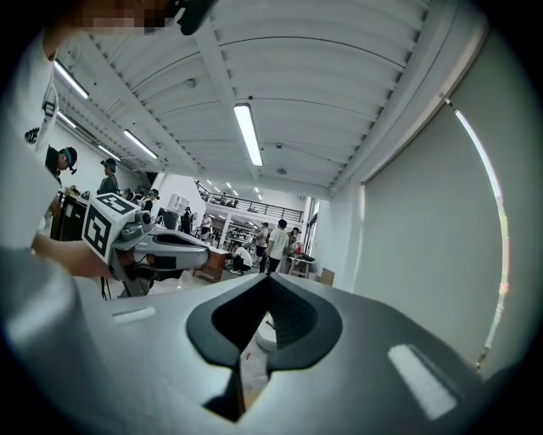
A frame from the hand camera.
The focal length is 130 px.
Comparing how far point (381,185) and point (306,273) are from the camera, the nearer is point (381,185).
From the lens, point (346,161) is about 2.03 m away.
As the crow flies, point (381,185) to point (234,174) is 3.43 m.
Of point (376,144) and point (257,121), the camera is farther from point (257,121).
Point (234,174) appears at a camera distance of 3.55 m.
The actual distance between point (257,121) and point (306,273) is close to 3.22 m.
